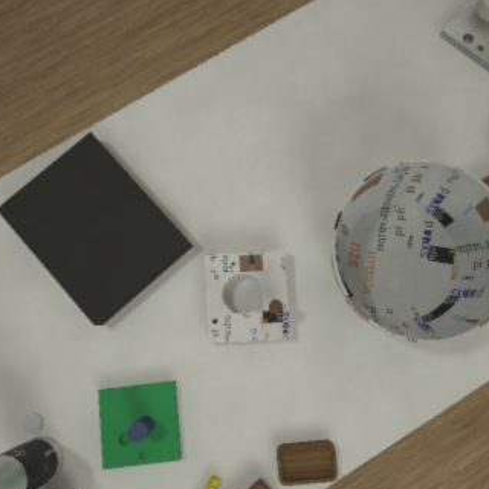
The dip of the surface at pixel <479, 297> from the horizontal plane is 77 deg.
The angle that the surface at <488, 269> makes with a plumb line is 13 deg.
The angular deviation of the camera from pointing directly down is 11 deg.
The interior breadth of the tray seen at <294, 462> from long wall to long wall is 3.6cm.
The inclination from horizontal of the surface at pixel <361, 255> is 0 deg.
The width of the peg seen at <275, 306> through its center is 1.5cm.
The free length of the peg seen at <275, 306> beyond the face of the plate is 3.5cm.
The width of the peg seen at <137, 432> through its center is 2.2cm.
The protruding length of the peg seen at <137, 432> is 3.1cm.
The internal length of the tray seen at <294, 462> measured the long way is 6.0cm.
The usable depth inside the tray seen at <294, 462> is 0.8cm.
